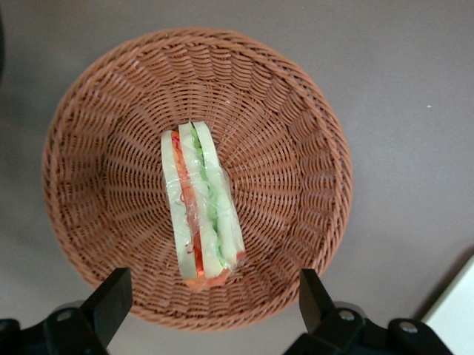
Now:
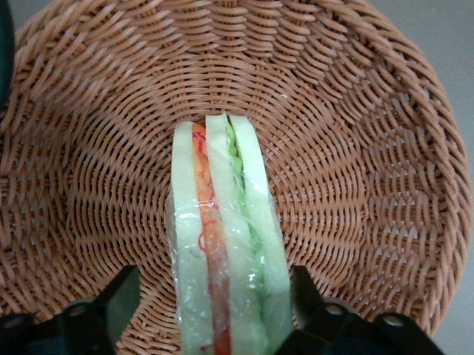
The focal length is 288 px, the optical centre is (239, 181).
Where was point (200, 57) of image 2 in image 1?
[170, 87]
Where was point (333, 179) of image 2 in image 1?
[270, 150]
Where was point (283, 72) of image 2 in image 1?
[225, 86]
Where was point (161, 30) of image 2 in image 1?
[142, 77]
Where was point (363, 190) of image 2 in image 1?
[293, 154]
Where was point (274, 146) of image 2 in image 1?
[226, 136]
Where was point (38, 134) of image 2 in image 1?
[81, 155]
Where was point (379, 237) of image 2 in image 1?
[308, 184]
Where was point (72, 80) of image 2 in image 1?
[95, 118]
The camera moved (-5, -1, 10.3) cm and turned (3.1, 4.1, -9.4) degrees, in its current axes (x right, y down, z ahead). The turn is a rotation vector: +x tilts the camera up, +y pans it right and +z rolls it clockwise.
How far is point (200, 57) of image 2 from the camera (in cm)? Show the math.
In image 1: (170, 87)
Lens distortion: small
Without the rotation = (170, 87) rotated by (-3.1, -4.1, 9.4) degrees = (164, 91)
Disparity in x = 164 - 200 = -36 px
Pixels from centre = 164 - 239 = -75 px
Depth = (focal length * move right - pixels from centre * move ahead) / disparity = (288 * (-5) - (-75) * 10.3) / (-36) = (-1440 - (-772.5)) / (-36) = -667.5 / (-36) = 18.5 cm
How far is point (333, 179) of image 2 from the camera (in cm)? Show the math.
In image 1: (270, 150)
Lens distortion: small
Without the rotation = (270, 150) rotated by (-3.1, -4.1, 9.4) degrees = (253, 169)
Disparity in x = 253 - 333 = -80 px
Pixels from centre = 253 - 239 = 14 px
Depth = (focal length * move right - pixels from centre * move ahead) / disparity = (288 * (-5) - 14 * 10.3) / (-80) = (-1440 - 144.2) / (-80) = -1584.2 / (-80) = 19.8 cm
